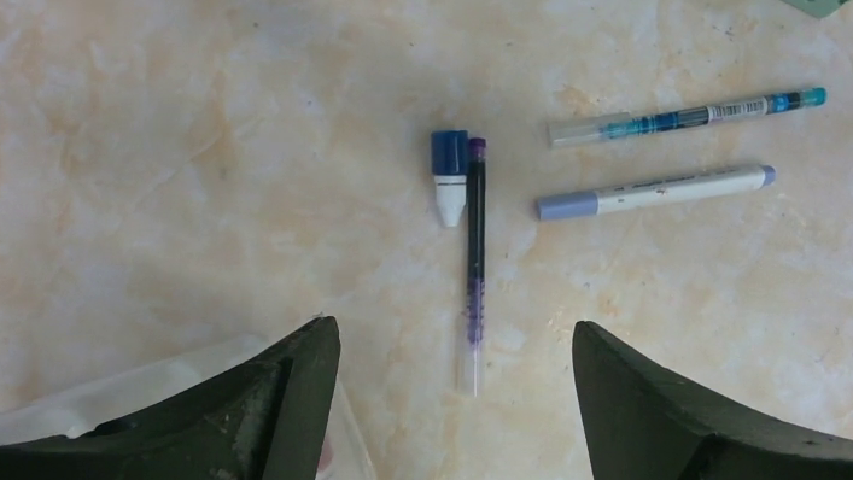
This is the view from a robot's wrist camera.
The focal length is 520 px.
The lateral correction needed for the blue-white marker seen at (735, 180) is to the right.
The blue-white marker seen at (735, 180) lies ahead of the gripper tips, along the gripper axis, by 5.0 inches.
In the gripper's forward direction, the gap from the tips to the blue cap seen at (448, 140) measures 5.8 inches.
